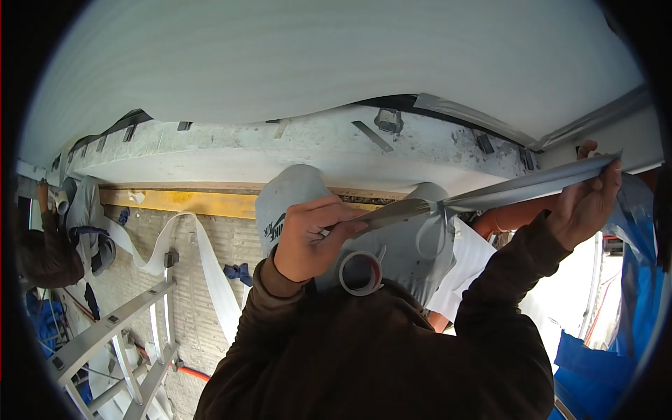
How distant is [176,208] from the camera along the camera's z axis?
28.44 inches

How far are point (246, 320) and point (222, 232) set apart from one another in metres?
0.57

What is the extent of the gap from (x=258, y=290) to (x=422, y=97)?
0.43 m

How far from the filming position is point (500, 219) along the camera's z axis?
70.2cm

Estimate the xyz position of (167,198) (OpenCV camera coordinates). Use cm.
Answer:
(-79.4, -8.2, 73.4)

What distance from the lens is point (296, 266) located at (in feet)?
0.77

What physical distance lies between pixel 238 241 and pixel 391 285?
1.903 ft

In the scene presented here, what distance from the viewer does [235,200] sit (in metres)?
0.73

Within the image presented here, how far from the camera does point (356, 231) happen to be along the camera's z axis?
0.25 metres

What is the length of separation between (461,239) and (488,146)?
0.41 meters

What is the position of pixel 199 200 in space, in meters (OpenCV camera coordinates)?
(-0.568, -0.066, 0.714)

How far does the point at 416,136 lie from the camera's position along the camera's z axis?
0.43m

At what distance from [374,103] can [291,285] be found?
1.293 ft

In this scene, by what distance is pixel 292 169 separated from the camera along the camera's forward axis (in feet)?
1.58

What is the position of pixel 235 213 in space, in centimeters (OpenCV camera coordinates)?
(-40.4, -1.2, 74.2)

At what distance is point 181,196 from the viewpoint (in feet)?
2.39

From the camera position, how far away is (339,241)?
24.2 cm

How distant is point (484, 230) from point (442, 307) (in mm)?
381
